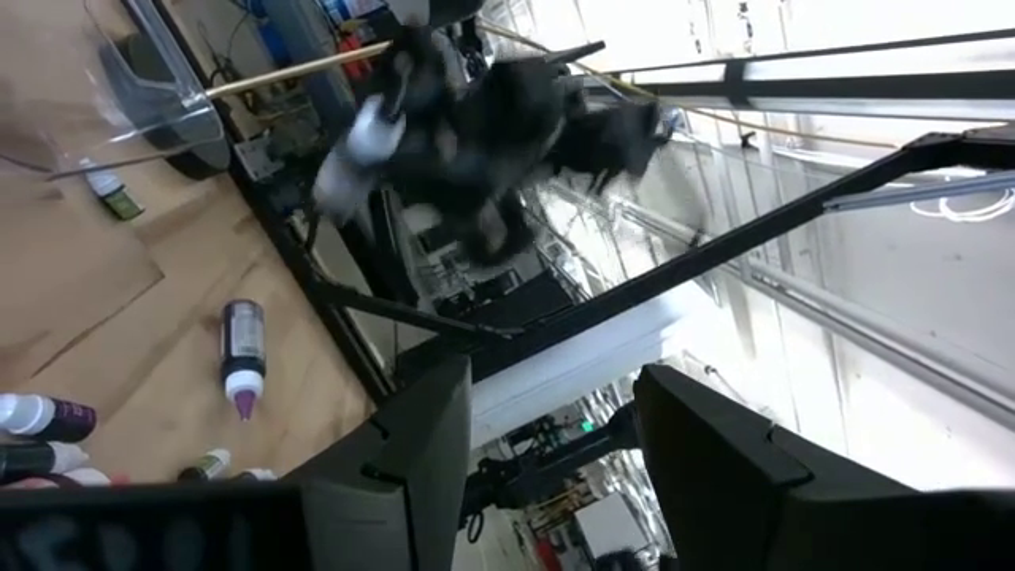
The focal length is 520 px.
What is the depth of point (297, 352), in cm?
61.6
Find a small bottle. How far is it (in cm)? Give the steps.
Location: (40, 417)
Opposite edges: (46, 440), (49, 399)
Size in pixels = √((49 - 46)² + (440 - 399)²) = 41 px
Actual size ≈ 1.9 cm
Depth = focal length × actual size / size in pixels = 520 × 1.9 / 41 = 24.1 cm
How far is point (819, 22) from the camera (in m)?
2.43
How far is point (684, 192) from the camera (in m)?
4.14
